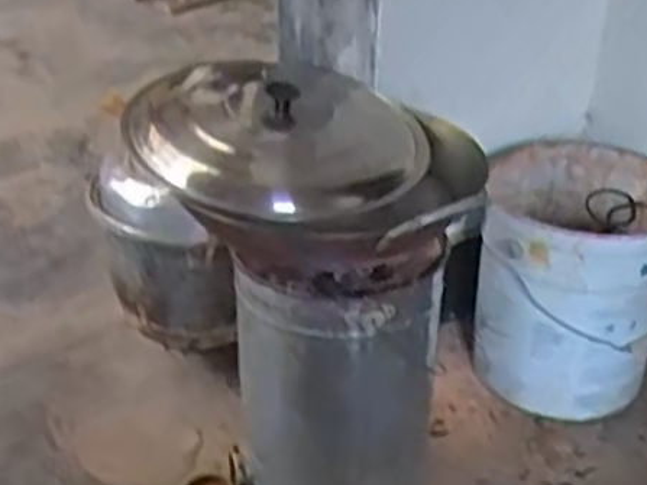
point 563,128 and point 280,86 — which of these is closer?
point 280,86

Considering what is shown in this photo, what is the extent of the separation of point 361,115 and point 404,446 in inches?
16.57

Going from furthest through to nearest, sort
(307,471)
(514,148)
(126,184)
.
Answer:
(514,148) > (126,184) > (307,471)

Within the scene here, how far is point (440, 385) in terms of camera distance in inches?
53.56

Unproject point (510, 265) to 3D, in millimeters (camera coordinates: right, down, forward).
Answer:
(261, 32, 1269)

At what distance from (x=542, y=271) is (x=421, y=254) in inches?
12.07

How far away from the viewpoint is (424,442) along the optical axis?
1163 millimetres

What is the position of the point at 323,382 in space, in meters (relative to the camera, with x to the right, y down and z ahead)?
(0.000, 0.164, 1.060)

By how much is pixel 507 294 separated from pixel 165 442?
0.522 metres

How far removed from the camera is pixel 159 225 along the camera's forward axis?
4.225ft

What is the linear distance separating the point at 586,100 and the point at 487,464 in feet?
2.121

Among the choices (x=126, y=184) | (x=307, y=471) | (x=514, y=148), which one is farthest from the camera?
(x=514, y=148)

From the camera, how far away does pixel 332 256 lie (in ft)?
3.116

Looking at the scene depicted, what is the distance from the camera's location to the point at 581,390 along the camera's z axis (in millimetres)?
1297

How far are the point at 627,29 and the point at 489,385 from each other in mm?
610

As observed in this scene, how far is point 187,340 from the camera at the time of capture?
1319 mm

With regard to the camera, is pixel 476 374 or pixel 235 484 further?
pixel 476 374

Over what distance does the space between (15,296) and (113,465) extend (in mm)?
642

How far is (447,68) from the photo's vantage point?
136.0 cm

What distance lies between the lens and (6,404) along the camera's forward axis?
1348mm

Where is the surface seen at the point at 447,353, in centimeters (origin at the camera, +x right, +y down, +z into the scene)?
(20.4, 18.3, 148.7)

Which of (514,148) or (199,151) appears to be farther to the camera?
(514,148)

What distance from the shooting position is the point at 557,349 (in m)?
1.290
